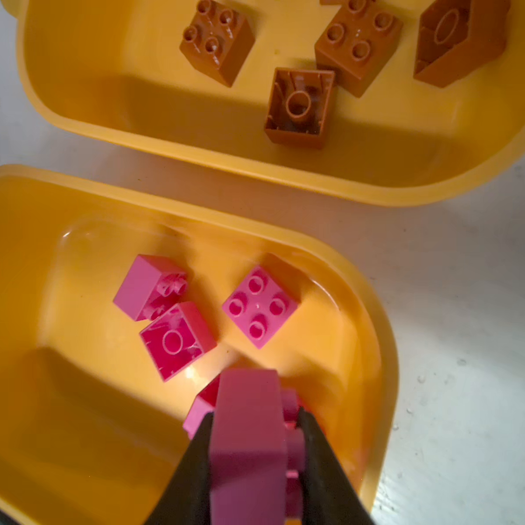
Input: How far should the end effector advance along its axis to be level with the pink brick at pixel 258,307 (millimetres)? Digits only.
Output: 71
